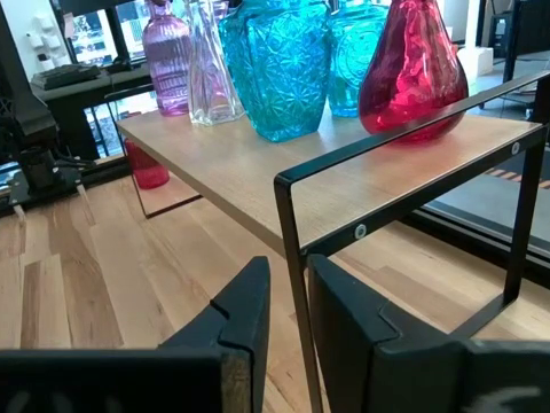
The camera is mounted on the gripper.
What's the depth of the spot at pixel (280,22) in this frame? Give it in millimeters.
About 250 millimeters
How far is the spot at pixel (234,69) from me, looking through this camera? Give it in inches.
About 11.4 inches
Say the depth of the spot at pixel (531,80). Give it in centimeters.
About 23.0 centimeters
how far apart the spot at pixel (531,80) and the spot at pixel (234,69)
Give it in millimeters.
About 196 millimeters
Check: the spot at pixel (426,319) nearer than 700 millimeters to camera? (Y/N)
Y
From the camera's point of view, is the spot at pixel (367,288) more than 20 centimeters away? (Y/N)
N
